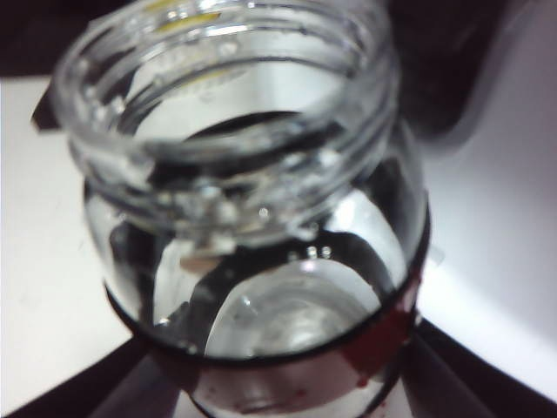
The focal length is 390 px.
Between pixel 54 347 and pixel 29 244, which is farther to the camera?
pixel 29 244

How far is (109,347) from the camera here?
9.48 inches

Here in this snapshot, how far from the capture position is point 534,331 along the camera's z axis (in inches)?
8.19

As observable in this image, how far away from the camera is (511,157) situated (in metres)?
0.295

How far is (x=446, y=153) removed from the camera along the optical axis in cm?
29.6

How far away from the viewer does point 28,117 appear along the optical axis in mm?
383

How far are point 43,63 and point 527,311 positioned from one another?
0.502 metres

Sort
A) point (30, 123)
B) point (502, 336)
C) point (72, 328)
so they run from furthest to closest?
point (30, 123), point (72, 328), point (502, 336)

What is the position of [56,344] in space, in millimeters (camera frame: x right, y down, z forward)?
(-139, 84, 243)

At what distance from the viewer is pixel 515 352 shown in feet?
0.663

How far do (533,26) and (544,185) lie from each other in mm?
186

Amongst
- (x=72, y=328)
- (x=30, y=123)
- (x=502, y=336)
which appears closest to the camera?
(x=502, y=336)

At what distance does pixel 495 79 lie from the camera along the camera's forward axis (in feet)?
1.125

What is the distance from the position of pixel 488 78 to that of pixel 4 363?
0.412 metres

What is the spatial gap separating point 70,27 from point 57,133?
20.6 cm

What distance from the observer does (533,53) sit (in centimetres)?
35.7

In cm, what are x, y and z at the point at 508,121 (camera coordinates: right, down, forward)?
(17.9, -6.9, 31.7)

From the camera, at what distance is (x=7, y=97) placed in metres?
0.404

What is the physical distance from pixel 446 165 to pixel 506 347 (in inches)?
5.23

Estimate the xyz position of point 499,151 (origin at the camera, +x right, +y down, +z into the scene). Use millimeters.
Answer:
(162, -42, 298)

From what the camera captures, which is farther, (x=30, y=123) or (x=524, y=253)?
(x=30, y=123)

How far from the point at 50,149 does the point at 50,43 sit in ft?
0.621
